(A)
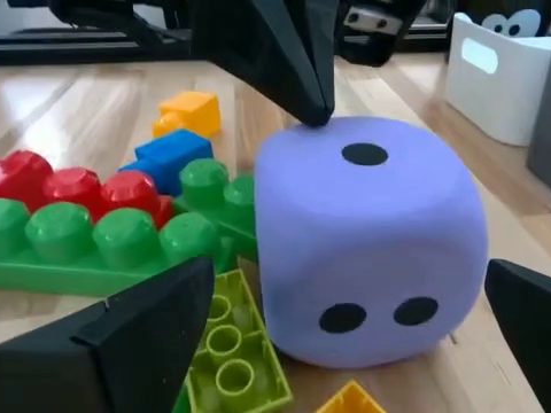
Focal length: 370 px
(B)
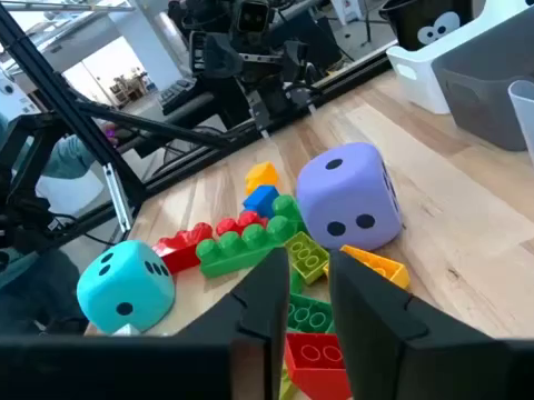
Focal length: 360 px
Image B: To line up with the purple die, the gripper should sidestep right.
